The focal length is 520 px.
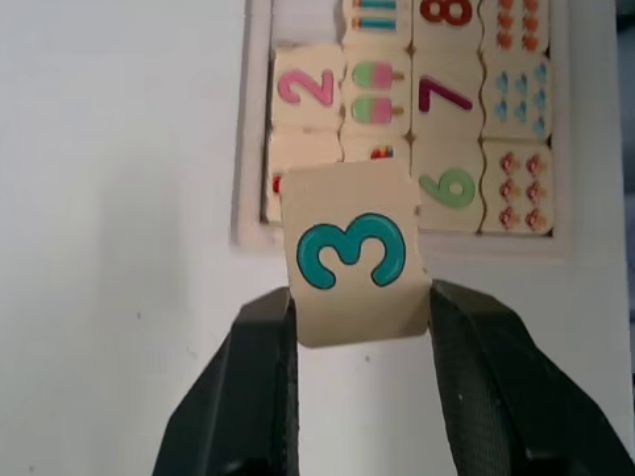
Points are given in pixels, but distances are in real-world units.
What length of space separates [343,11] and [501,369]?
171 mm

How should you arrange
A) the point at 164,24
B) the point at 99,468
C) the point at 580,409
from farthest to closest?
1. the point at 164,24
2. the point at 99,468
3. the point at 580,409

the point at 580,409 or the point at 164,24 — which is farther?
the point at 164,24

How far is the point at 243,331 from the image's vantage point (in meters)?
0.078

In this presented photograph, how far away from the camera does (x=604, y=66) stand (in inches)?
8.29

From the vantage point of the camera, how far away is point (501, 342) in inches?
2.91

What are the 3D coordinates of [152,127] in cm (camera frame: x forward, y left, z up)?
(19.8, 6.3, 4.2)

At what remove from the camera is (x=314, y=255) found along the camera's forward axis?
0.096 metres

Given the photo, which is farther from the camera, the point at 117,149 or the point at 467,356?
the point at 117,149

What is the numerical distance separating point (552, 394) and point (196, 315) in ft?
0.477

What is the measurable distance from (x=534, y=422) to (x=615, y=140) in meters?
0.184

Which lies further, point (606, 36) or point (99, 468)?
point (606, 36)

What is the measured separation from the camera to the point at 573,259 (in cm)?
20.1

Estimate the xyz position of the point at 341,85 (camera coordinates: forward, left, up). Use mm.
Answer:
(199, -9, 58)

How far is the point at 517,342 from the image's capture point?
74 mm

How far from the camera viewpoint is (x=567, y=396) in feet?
0.213

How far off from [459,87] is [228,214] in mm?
101

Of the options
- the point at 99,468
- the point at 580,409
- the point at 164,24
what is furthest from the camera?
the point at 164,24

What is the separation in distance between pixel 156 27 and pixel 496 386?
19.0cm

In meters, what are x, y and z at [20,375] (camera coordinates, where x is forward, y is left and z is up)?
(0.185, 0.107, -0.049)

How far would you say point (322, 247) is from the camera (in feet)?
0.314

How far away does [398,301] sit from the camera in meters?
0.098
